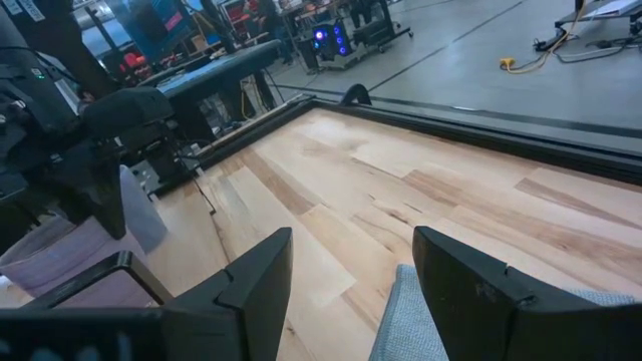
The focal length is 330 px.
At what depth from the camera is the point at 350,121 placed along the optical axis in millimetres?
638

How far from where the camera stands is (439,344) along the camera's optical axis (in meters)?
0.212

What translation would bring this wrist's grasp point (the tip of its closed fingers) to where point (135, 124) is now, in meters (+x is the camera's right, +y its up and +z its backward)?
(-0.144, 0.060, -0.124)

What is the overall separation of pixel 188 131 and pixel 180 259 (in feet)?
2.209

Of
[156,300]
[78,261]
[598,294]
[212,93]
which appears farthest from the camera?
[212,93]

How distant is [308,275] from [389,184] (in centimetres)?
16.0

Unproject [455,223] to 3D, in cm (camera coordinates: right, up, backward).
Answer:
(13.3, -4.1, -32.0)

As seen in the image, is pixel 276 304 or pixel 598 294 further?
pixel 598 294

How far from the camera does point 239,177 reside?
2.022 feet

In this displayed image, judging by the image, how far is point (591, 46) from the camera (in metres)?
2.599

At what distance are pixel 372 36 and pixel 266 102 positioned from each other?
3824mm

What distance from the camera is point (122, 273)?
4.39 inches

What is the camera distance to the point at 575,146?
32.1 centimetres

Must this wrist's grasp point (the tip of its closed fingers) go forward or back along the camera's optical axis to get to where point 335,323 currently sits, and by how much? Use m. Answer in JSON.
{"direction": "forward", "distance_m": 0.167}

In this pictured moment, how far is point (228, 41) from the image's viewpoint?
1398 mm

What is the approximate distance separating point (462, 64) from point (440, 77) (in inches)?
11.73

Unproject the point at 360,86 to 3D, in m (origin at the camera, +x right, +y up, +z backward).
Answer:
(0.083, 0.201, -0.687)

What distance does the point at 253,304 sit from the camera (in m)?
0.068

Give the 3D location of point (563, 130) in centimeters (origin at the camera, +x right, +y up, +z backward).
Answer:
(141.0, 29.8, -188.0)

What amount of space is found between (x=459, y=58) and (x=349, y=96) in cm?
337.1

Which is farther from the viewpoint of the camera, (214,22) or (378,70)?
(378,70)

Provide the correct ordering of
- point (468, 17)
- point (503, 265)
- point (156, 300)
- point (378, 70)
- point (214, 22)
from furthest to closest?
point (468, 17) → point (378, 70) → point (214, 22) → point (156, 300) → point (503, 265)

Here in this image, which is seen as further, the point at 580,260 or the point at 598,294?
the point at 580,260

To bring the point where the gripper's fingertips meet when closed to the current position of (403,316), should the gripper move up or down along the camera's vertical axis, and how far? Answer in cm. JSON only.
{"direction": "down", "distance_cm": 7.8}

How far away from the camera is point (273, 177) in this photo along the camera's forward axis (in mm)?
561

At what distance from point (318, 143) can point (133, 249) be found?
0.373 meters

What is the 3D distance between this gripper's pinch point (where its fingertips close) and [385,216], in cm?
26.7
